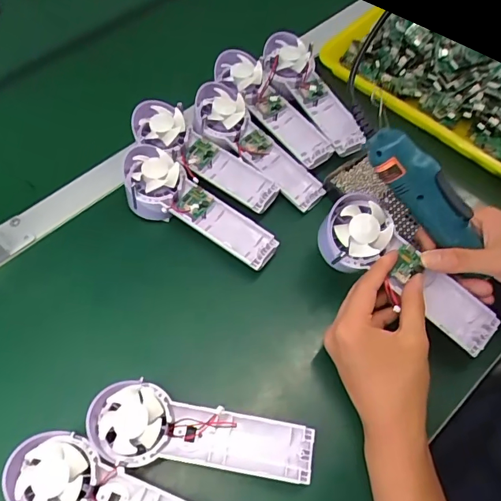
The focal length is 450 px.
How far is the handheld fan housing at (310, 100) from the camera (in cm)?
55.1
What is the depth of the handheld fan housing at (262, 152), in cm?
51.4
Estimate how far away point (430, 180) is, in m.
0.374
